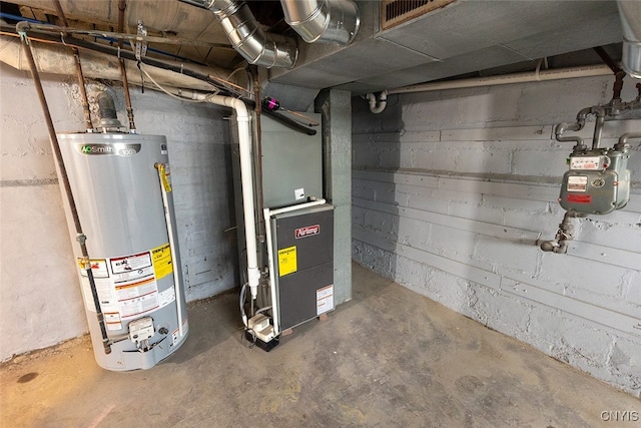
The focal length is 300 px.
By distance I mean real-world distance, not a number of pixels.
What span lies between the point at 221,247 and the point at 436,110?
2.12 m

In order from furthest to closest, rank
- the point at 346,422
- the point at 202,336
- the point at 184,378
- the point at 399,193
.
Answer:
the point at 399,193 > the point at 202,336 > the point at 184,378 > the point at 346,422

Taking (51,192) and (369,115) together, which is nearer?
(51,192)

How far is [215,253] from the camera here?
2.61m

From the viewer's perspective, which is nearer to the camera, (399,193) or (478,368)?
(478,368)

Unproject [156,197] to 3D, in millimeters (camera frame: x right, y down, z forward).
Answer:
(-920, -90, 1670)

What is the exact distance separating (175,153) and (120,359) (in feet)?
4.64

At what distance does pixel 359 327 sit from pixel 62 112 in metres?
2.42

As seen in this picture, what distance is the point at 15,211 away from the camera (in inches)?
68.2

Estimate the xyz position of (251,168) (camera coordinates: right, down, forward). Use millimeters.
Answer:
(-443, -291, 1921)

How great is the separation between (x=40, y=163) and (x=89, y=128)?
51 centimetres

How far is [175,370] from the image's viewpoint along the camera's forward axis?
181 cm

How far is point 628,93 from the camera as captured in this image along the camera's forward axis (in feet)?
4.86

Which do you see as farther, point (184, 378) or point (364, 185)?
point (364, 185)

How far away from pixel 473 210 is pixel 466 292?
65cm

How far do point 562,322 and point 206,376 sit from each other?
219cm

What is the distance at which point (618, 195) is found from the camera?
137cm

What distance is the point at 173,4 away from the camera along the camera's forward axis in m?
1.37

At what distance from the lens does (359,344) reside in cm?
206

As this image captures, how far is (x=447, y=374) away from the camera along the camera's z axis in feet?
5.86

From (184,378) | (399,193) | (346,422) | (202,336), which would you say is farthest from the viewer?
(399,193)

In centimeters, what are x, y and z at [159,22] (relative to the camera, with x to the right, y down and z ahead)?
(-80, -95, 147)

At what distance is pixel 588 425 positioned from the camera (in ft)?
4.80
